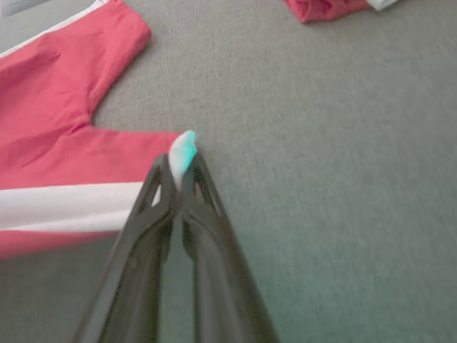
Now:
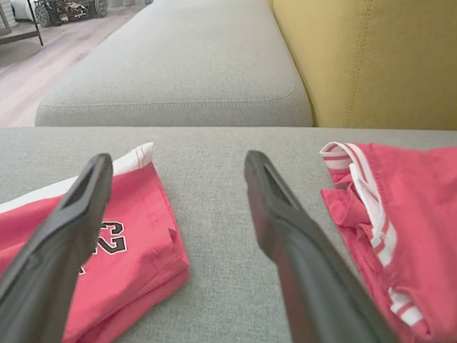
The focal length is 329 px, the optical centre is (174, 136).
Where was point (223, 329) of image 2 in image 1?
[183, 55]
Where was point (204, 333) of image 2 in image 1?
[171, 61]
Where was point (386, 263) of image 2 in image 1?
out of view
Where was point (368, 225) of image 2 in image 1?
out of view
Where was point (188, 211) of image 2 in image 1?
[147, 8]
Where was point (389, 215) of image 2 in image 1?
out of view
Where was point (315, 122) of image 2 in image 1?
out of view
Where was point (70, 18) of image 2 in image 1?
out of view
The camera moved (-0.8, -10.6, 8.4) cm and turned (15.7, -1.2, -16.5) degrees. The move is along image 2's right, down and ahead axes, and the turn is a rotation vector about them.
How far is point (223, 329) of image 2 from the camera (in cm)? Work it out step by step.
Same point in image 1: (183, 55)
Lens distortion: small
With the camera's turn undone = (183, 55) rotated by (-15.7, 1.2, 16.5) degrees = (199, 152)
Disparity in y = 152 - 329 = -177 px
Pixels from centre = 152 - 136 = 16 px
Depth = (focal length * move down - pixels from centre * move ahead) / disparity = (329 * (-10.6) - 16 * 8.4) / (-177) = (-3487.4 - 134.4) / (-177) = -3621.8 / (-177) = 20.5 cm
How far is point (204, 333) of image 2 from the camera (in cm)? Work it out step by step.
Same point in image 1: (171, 61)
Lens distortion: small
With the camera's turn undone = (171, 61) rotated by (-15.7, 1.2, 16.5) degrees = (186, 154)
Disparity in y = 154 - 333 = -179 px
Pixels from centre = 154 - 136 = 18 px
Depth = (focal length * move down - pixels from centre * move ahead) / disparity = (329 * (-10.6) - 18 * 8.4) / (-179) = (-3487.4 - 151.2) / (-179) = -3638.6 / (-179) = 20.3 cm
